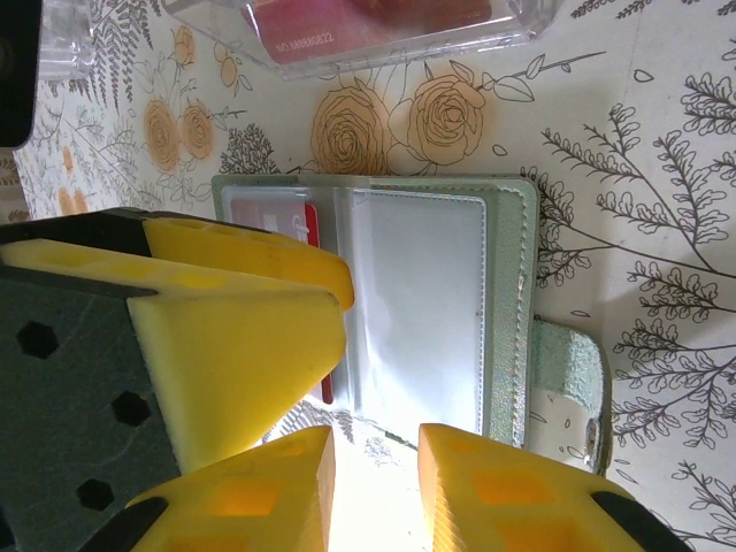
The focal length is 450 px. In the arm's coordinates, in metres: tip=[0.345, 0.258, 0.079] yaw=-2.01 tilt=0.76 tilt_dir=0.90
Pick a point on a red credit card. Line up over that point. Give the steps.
Red credit card: pixel (308, 221)
Going straight down, the gripper lands at: (504, 353)
Error right in the image ≈ -0.079 m
Error up in the image ≈ 0.034 m
Image right, in the arm's axes = (cos(yaw), sin(yaw)) = (cos(-2.01), sin(-2.01)) = (-0.425, -0.905)
Image up, in the arm's axes = (-sin(yaw), cos(yaw)) = (0.905, -0.425)
Move = error right × image right + error up × image up = -0.079 × (-0.425, -0.905) + 0.034 × (0.905, -0.425) = (0.064, 0.057) m
Goal = tip + move = (0.345, 0.258) + (0.064, 0.057) = (0.409, 0.315) m
Distance to move = √(0.064² + 0.057²) = 0.086 m
Lined up already (within 0.02 m)? 0.086 ≥ 0.02, so no
